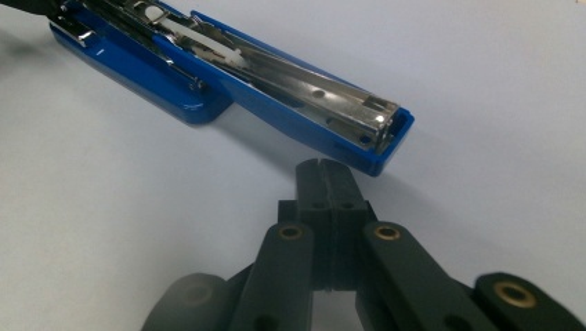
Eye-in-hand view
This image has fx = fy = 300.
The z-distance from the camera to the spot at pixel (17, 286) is 11.1 centimeters.
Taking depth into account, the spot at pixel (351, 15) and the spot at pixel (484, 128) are 10.4 centimeters apart.
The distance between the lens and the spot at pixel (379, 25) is 18.2 centimeters.
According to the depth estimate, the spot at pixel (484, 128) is 14.1 centimeters from the camera.
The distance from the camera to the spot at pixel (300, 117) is 10.6 centimeters.
